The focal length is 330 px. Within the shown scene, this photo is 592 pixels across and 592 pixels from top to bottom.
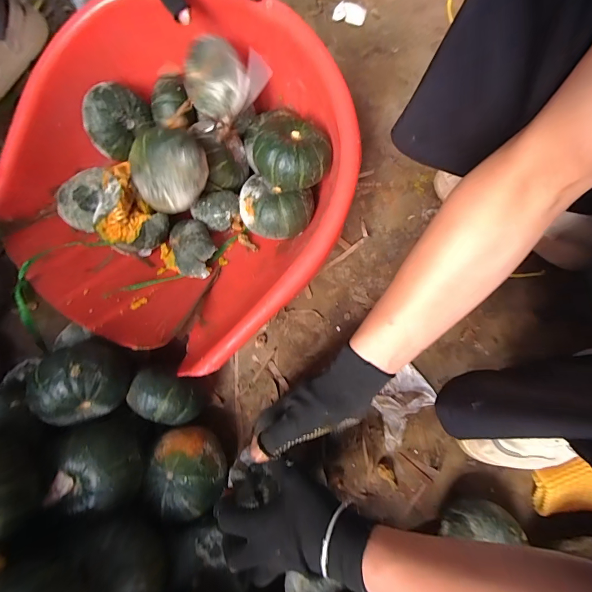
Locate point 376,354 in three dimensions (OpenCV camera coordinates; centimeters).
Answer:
(7.1, 5.2, 29.3)

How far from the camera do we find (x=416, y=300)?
0.272 m

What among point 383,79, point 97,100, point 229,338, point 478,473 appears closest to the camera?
point 229,338

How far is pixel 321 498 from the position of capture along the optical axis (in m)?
0.303

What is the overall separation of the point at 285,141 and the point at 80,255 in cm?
32.4

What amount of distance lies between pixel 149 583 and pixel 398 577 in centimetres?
23.0

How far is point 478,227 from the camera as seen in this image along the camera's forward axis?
246 millimetres

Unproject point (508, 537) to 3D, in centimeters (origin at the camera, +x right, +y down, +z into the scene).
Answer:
(22.3, 25.3, 34.8)

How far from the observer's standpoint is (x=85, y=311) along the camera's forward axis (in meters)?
0.410

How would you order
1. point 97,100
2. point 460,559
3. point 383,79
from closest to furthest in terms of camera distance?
1. point 460,559
2. point 97,100
3. point 383,79

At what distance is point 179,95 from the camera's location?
0.481 m

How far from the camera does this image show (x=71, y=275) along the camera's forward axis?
1.466 ft

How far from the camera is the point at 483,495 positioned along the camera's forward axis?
15.97 inches

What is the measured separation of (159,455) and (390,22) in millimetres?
833

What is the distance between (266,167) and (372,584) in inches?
16.82

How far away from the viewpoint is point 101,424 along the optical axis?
364 millimetres

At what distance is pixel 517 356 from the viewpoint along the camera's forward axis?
1.512 ft

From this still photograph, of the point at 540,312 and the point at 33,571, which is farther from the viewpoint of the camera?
the point at 540,312

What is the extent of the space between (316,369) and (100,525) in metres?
0.285

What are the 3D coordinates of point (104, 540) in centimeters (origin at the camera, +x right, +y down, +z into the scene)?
(-18.1, 23.1, 31.3)

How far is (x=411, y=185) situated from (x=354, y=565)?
50.4cm

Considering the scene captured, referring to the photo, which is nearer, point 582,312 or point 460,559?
point 460,559

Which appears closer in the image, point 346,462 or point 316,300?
point 346,462
